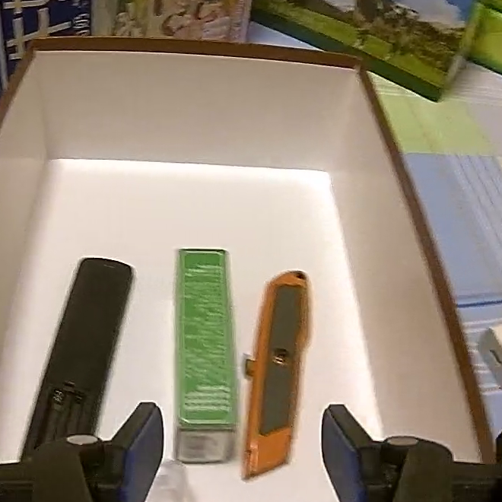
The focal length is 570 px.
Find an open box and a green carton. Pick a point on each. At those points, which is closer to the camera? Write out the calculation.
Open box: pixel (182, 100), depth ≈ 41.8 cm
Green carton: pixel (207, 358), depth ≈ 29.6 cm
Compare the depths: 29.6 < 41.8
Closer: green carton
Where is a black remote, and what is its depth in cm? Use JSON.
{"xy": [84, 351], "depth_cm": 33.9}
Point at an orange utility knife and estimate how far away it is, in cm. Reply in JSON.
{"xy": [278, 366], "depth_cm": 34.3}
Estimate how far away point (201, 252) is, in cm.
34.0
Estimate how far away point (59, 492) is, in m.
0.08
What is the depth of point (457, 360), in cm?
24.9
